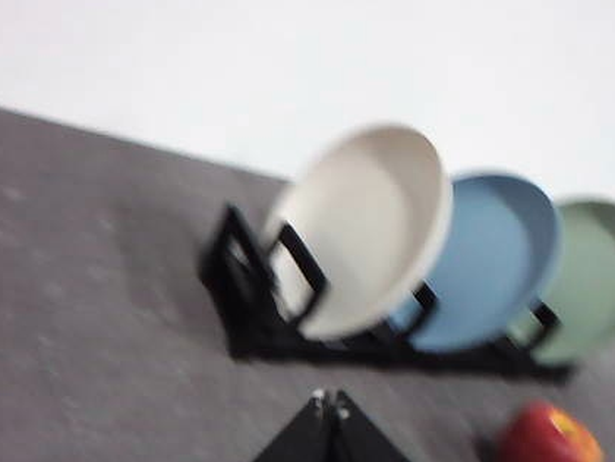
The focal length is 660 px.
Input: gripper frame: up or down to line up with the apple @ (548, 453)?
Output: down
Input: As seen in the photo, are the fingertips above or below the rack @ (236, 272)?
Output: below
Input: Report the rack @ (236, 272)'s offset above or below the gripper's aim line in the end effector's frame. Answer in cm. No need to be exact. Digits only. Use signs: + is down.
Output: 11
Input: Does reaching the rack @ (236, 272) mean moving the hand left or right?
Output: left
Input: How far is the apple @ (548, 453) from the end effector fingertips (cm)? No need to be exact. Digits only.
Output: 41
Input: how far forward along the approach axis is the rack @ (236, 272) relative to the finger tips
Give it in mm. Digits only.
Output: 403
